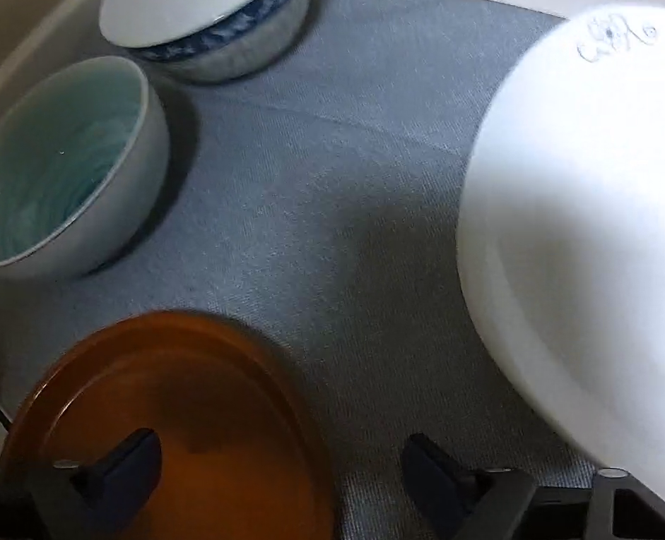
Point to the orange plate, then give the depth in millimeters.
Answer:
(181, 450), 178 millimeters

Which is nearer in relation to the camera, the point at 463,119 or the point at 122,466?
the point at 122,466

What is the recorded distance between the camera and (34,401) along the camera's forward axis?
18.3 cm

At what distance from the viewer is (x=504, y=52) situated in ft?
0.728

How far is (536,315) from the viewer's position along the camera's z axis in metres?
0.154

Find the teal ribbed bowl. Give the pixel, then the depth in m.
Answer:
(60,183), 0.254 m

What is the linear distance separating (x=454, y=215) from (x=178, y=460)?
0.442 ft

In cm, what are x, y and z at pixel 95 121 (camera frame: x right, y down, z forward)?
(-11.8, -7.8, 24.4)

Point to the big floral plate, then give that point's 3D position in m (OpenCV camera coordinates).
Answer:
(661, 267), at (0.115, -0.004, 0.160)

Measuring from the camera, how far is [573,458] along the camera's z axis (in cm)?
14.5

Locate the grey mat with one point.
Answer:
[357,183]

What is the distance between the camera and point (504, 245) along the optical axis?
161mm

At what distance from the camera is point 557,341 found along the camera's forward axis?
0.507 feet

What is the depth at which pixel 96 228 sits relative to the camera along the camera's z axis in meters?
0.192

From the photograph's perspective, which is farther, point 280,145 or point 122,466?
point 280,145

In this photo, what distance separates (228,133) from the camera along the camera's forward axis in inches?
9.72

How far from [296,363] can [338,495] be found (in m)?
0.049

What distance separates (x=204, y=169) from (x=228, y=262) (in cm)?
5.5

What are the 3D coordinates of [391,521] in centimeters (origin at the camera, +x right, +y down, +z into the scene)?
(2.0, 7.7, 15.1)

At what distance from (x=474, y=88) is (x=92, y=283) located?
0.633 ft

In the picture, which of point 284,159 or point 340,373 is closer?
point 340,373
